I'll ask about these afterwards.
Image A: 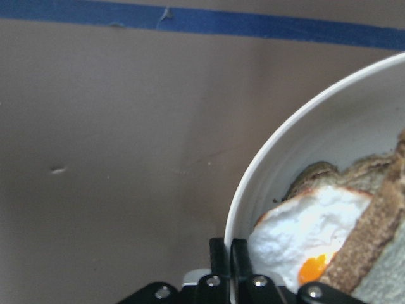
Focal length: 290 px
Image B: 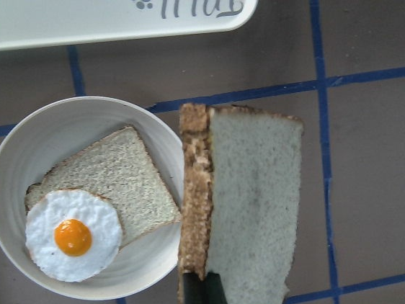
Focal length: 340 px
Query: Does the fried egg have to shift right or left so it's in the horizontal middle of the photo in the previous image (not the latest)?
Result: Left
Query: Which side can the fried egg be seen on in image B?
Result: Left
